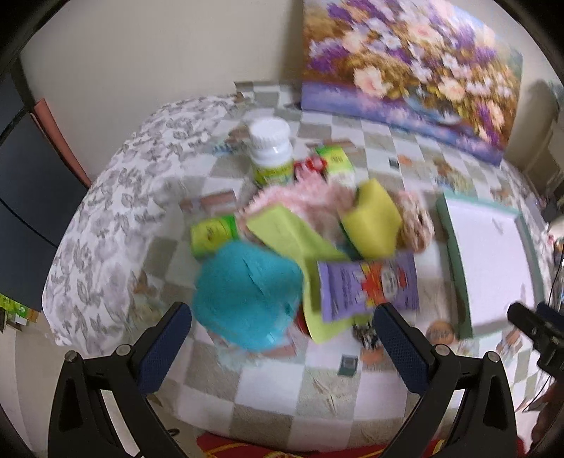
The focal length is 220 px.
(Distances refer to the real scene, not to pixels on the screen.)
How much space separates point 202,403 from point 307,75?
59.9 cm

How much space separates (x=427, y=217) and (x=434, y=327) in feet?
0.52

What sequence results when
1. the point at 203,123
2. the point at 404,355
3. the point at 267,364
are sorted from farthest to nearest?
the point at 203,123 > the point at 267,364 > the point at 404,355

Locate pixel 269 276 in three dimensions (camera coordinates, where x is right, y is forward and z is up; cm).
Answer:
(-0.9, 17.0, -2.7)

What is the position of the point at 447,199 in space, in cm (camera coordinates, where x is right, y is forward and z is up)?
(28.5, 28.5, 7.2)

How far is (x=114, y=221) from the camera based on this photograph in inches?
12.54

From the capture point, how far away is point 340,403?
7.27 inches

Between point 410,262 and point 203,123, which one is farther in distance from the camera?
point 203,123

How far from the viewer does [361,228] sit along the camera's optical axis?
20.3 cm

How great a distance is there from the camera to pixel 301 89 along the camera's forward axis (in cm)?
39.7

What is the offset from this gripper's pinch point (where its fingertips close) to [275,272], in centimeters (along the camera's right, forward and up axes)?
(-0.4, 4.1, 1.0)

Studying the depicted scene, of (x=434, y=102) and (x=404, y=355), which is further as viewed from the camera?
(x=434, y=102)

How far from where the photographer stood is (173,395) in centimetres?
19.1

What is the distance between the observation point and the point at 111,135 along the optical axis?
2.190ft

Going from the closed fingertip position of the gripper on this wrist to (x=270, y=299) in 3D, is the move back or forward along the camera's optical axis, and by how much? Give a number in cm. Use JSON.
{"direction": "forward", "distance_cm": 3.2}

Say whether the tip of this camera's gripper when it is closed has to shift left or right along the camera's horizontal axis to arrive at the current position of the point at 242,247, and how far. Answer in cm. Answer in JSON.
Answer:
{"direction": "left", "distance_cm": 3.3}

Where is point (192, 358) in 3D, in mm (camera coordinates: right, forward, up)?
(-106, 216, -140)

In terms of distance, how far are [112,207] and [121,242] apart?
0.10 m

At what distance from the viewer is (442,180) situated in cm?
32.5

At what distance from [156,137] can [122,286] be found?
38.5cm

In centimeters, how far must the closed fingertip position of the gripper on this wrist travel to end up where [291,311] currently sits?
3.8

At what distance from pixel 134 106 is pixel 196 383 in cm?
88.8

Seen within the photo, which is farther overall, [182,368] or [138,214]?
[138,214]

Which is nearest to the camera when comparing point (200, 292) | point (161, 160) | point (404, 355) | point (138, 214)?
point (404, 355)

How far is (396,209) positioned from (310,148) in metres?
0.20

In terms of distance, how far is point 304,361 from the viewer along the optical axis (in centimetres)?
21.3

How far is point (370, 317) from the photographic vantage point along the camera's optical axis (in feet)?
0.66
